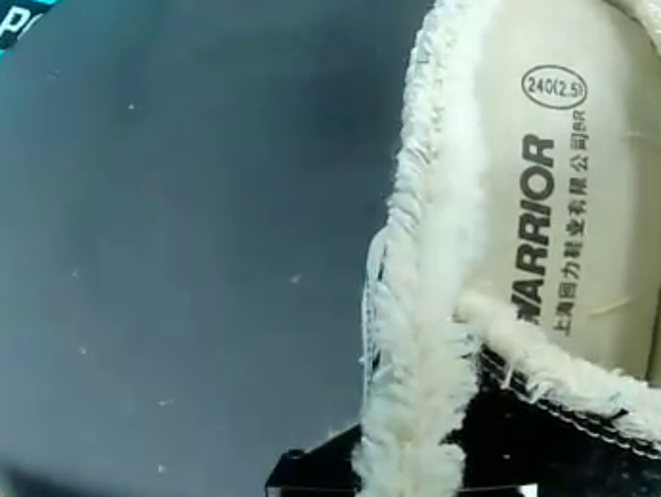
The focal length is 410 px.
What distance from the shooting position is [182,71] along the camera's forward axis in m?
0.148

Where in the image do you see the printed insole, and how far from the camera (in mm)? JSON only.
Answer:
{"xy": [589, 186], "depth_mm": 102}

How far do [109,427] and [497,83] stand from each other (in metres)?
0.227

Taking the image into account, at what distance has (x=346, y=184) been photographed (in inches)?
5.37

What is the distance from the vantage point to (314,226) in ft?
0.459

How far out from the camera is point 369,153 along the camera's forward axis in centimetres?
13.4

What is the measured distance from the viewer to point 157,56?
15.1 cm

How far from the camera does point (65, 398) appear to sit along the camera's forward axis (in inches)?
7.09

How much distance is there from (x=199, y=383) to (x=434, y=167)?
0.433 ft

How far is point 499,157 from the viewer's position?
10.6 centimetres

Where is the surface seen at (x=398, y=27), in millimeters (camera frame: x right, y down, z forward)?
(21, -79, 128)

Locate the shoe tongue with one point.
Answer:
[570, 463]

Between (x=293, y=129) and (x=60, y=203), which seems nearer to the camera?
(x=293, y=129)

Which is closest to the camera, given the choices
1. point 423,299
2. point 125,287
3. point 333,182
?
point 423,299

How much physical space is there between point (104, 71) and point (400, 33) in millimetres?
137

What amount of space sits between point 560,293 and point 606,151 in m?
0.047

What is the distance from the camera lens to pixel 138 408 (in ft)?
0.545

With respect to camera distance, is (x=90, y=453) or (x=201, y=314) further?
(x=90, y=453)

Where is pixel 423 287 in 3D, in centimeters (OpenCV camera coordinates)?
(1.6, 0.7, 6.8)
